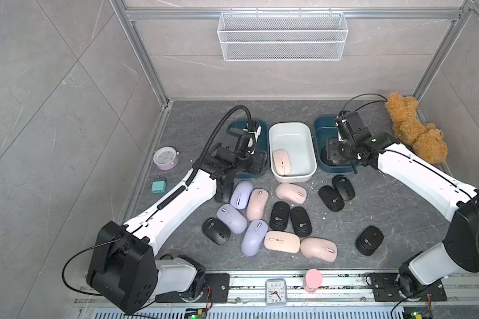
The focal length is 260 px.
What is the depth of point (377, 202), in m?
0.92
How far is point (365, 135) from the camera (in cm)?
67.3
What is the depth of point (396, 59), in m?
1.11
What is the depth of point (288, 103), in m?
1.22
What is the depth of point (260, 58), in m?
1.03
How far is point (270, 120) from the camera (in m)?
1.16
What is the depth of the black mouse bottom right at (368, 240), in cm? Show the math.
Actual span ≈ 9.4 cm
Endpoints: (358, 251), (378, 230)
Span in pixels = √((378 − 358)² + (251 − 230)²) = 29 px
Distance = focal length × actual span / span in pixels = 260 × 9.4 / 29 = 84.3 cm
